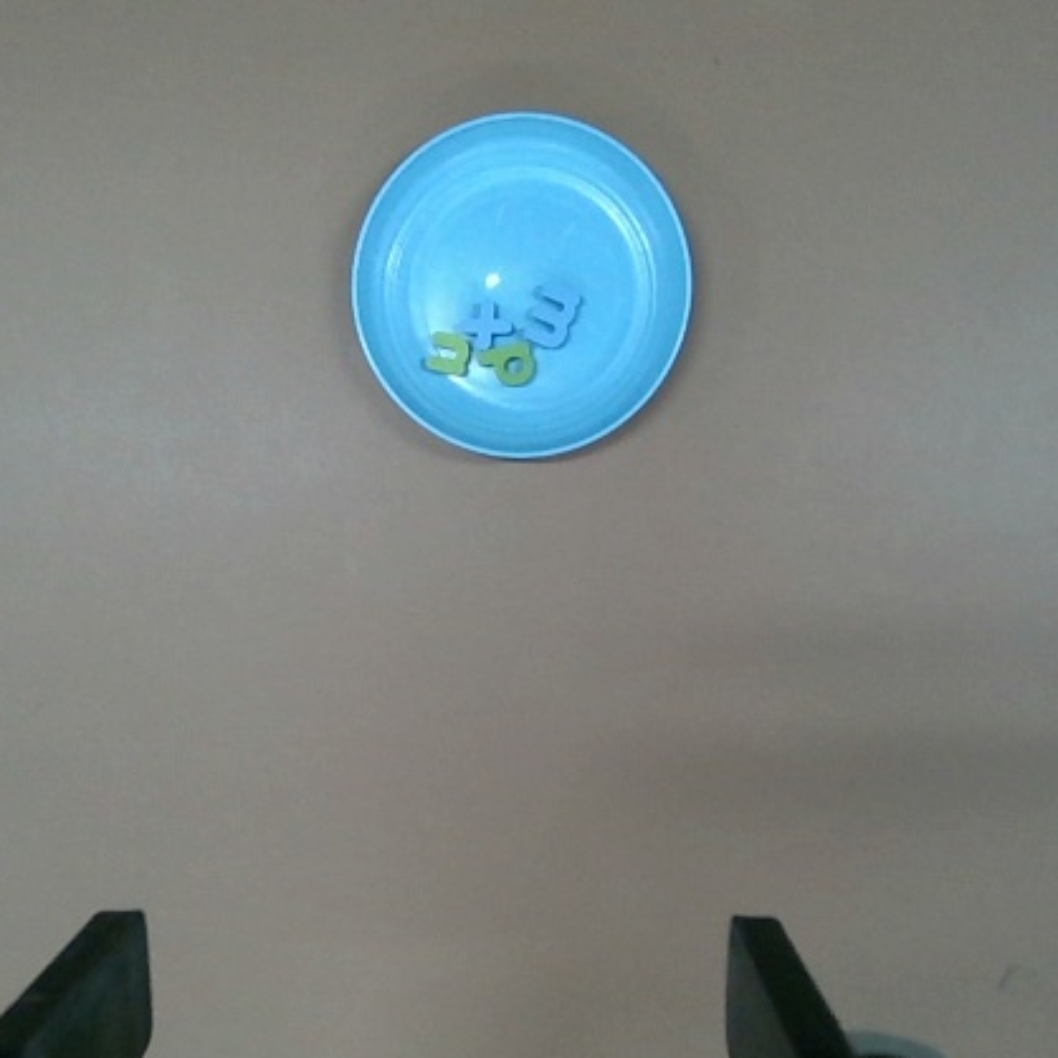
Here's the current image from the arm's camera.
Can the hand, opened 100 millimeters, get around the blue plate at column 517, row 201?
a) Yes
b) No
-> b)
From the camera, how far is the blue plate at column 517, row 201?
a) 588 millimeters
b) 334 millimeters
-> a)
